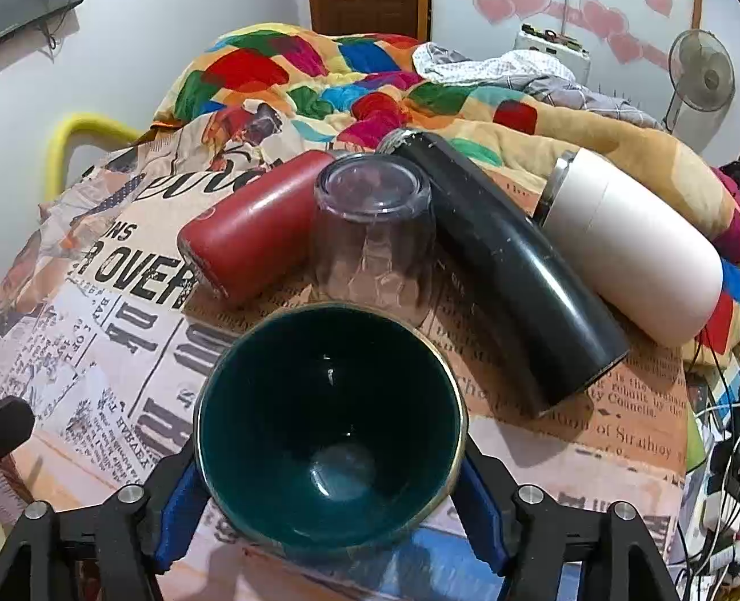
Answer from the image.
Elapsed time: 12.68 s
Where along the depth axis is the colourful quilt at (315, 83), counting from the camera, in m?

0.662 metres

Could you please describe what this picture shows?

A gripper is at a dark green cup, with a clear glass and red, black and white containers behind it on a newspaper-print cloth, and a colourful quilt and a fan further back.

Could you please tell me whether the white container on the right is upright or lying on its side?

Lying on its side

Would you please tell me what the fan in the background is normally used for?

It is normally used to move air and keep people cool.

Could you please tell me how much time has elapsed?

The elapsed time is 12.68 s.

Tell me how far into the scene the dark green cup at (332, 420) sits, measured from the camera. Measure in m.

0.128 metres

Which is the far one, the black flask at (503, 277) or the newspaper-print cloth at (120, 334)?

the newspaper-print cloth

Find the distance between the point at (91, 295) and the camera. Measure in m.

0.228 metres

